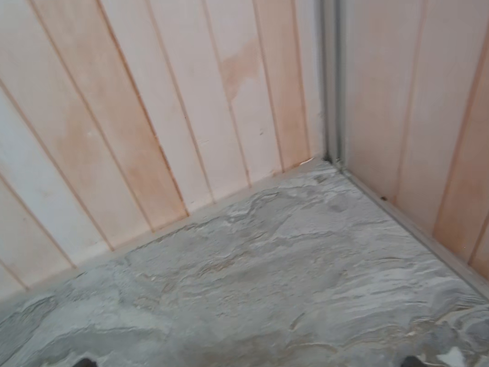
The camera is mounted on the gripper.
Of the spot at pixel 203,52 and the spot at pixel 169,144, the spot at pixel 169,144 is lower.
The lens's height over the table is 32.6 centimeters.
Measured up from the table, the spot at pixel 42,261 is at 4.3 centimeters.
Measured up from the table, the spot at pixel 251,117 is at 13.0 centimeters.
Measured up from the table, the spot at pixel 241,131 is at 11.6 centimeters.
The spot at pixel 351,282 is 0.0 centimeters above the table.
